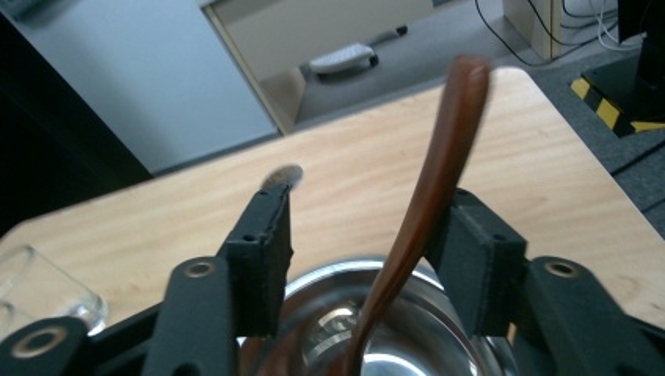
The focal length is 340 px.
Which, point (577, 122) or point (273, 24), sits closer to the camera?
point (577, 122)

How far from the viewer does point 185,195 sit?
0.41 metres

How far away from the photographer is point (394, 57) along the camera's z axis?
182.3 centimetres

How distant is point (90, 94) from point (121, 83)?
0.17m

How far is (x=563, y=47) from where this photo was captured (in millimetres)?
1321

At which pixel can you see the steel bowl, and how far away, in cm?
(392, 329), 17.1 cm

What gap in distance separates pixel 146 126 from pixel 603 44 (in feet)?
6.36

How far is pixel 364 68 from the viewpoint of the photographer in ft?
6.18

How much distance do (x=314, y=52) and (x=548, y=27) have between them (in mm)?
896

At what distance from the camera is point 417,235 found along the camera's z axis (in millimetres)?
86

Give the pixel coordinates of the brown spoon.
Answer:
(439, 179)

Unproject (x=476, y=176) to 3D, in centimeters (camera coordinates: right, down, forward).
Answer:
(10.7, -0.9, 25.1)

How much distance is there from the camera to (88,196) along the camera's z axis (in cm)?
148.1

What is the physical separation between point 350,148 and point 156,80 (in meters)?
1.45

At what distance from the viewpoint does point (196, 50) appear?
55.24 inches

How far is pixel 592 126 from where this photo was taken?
39.83 inches

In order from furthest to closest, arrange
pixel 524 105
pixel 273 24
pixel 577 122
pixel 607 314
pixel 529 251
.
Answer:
1. pixel 273 24
2. pixel 577 122
3. pixel 524 105
4. pixel 529 251
5. pixel 607 314

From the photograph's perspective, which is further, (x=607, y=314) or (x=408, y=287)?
(x=408, y=287)

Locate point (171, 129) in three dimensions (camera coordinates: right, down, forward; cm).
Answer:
(-76.7, -28.2, 163.3)
